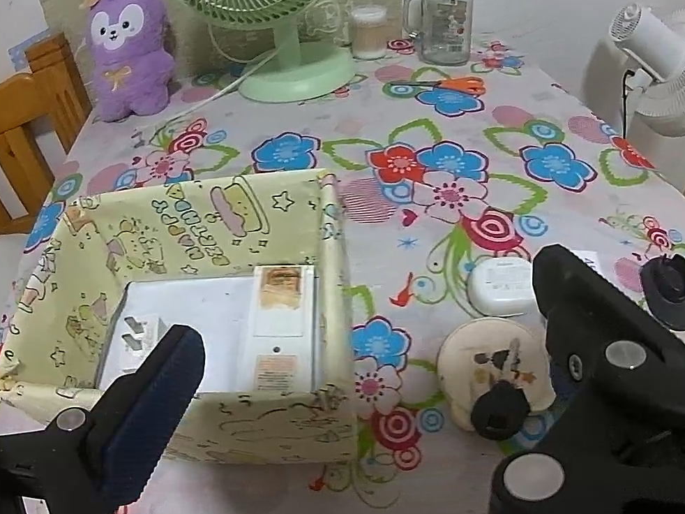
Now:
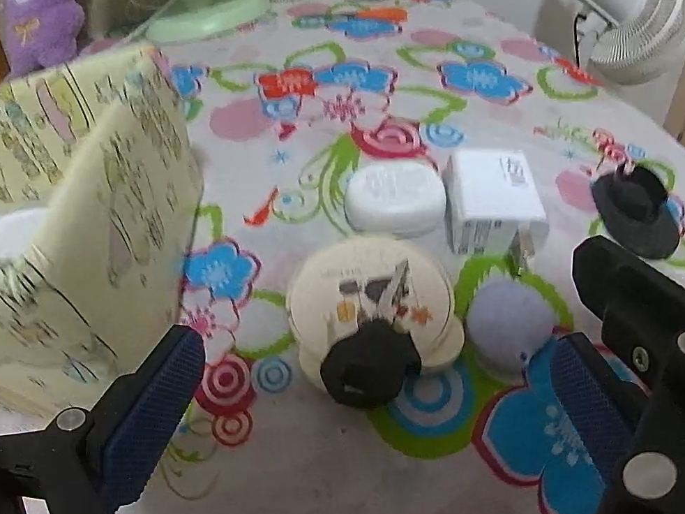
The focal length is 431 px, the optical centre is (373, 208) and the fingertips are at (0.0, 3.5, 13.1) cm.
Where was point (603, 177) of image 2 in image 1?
[650, 261]
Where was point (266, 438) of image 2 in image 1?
[431, 463]
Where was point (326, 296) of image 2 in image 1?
[466, 365]
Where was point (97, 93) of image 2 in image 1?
[273, 202]
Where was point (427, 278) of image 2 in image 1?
[532, 350]
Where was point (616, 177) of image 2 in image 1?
[660, 263]
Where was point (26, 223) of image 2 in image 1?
[187, 295]
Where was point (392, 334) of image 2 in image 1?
[512, 391]
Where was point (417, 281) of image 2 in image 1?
[525, 353]
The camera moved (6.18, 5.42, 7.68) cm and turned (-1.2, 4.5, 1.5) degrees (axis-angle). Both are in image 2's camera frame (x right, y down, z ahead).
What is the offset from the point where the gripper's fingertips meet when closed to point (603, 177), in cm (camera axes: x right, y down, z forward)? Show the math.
In image 1: (650, 261)
Lens distortion: too large to triangulate
Estimated depth ≈ 25.1 cm
Right of the camera ≈ 15.0 cm
Down from the camera ≈ -2.0 cm
Offset = (right, down, depth) − fingertips = (15.0, -2.0, 25.1) − (0.0, 3.5, 13.1) = (15.0, -5.5, 12.0) cm
Would the fingertips close on that exact spot? no
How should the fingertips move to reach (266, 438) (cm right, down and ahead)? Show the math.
In image 1: (431, 463)
Lens distortion: too large to triangulate
Estimated depth ≈ 14.5 cm
Right of the camera ≈ -4.1 cm
Down from the camera ≈ 8.9 cm
Offset = (right, down, depth) − fingertips = (-4.1, 8.9, 14.5) − (0.0, 3.5, 13.1) = (-4.1, 5.4, 1.4) cm
Would the fingertips close on that exact spot? no
